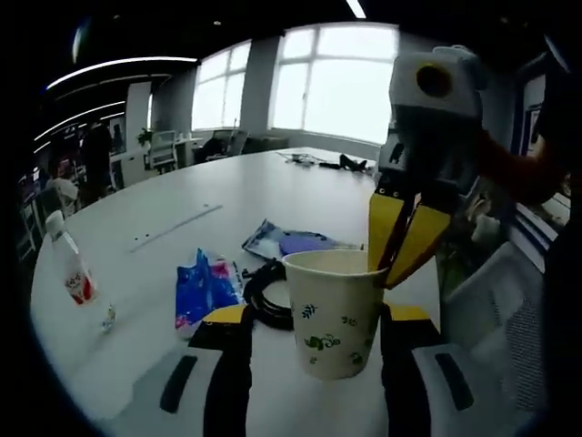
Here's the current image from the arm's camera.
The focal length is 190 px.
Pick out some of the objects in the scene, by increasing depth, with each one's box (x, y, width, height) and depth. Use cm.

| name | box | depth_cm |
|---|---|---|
| black coiled cable | [242, 259, 51, 72] | 22.6 |
| blue plastic packet | [175, 249, 68, 90] | 23.7 |
| blue plastic packet | [243, 219, 118, 40] | 37.0 |
| gray mesh chair | [206, 129, 42, 32] | 203.3 |
| gray mesh chair | [149, 131, 28, 38] | 217.0 |

